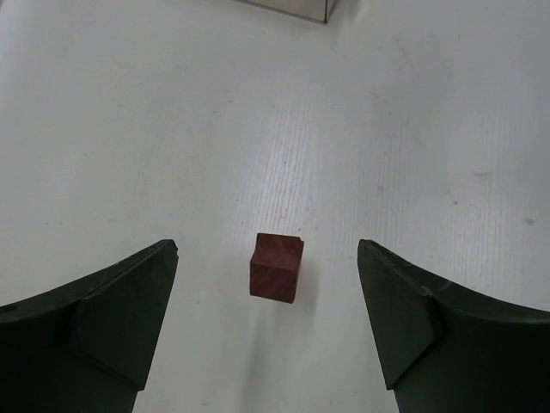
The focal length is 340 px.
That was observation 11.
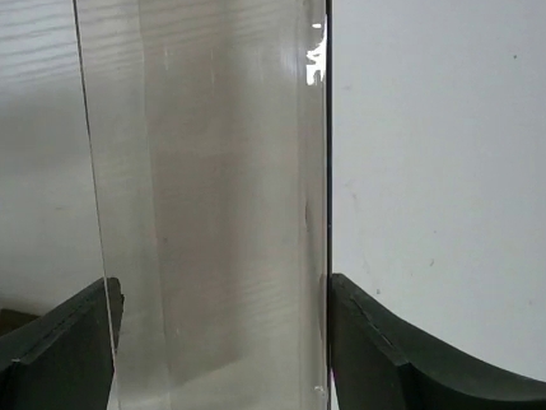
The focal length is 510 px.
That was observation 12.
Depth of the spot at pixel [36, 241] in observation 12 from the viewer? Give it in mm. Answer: 202 mm
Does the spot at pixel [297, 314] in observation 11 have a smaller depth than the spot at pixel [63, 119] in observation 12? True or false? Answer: false
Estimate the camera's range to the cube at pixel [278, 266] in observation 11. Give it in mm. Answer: 203 mm
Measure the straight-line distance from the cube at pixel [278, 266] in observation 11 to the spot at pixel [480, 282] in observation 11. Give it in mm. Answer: 182 mm
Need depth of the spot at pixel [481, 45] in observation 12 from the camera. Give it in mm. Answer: 273 mm
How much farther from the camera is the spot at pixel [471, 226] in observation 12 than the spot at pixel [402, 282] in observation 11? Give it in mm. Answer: 202 mm
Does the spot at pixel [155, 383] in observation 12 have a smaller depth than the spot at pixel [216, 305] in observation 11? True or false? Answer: true
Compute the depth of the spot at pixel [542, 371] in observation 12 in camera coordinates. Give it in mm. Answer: 354 mm
